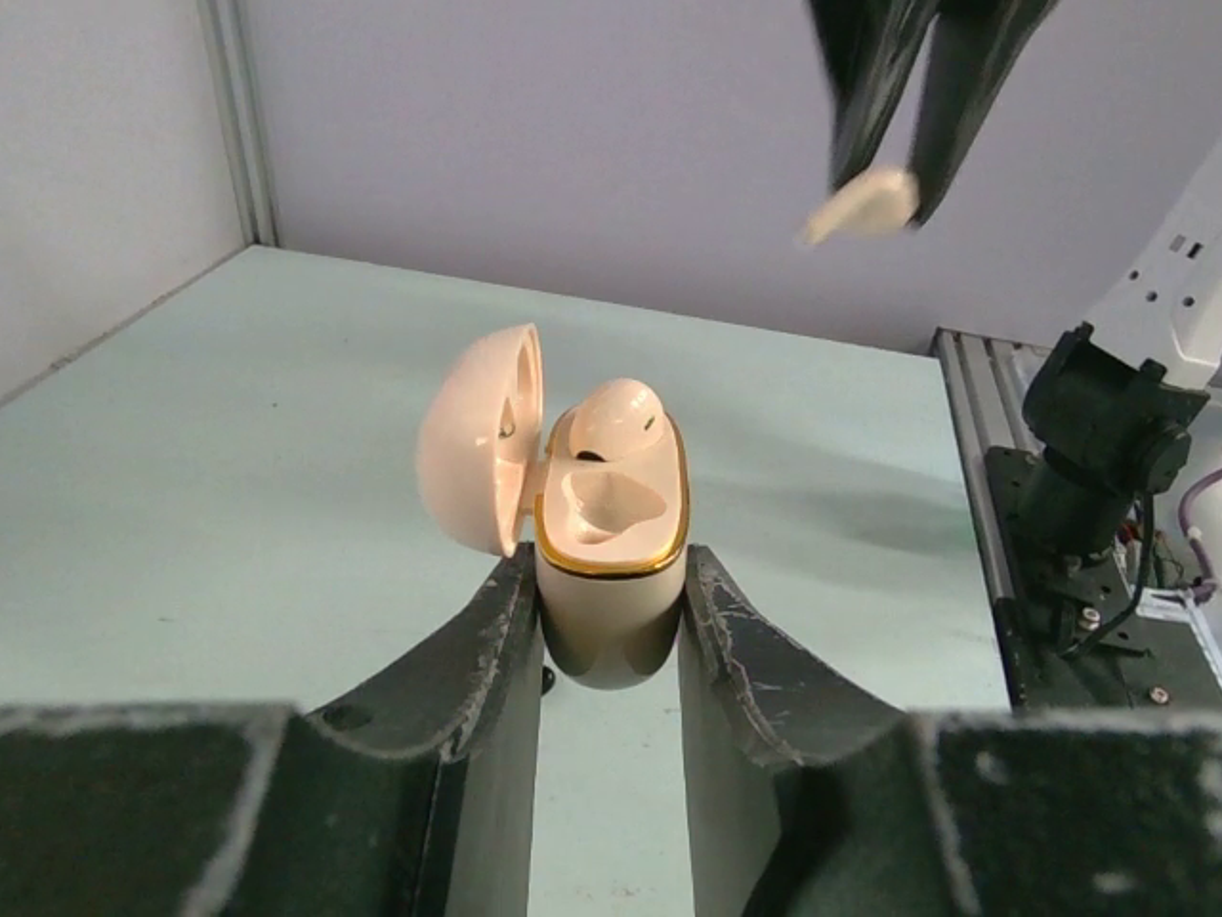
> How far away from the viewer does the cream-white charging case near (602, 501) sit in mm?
125
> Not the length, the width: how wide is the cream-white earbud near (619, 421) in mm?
17
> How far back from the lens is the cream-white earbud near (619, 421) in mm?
135
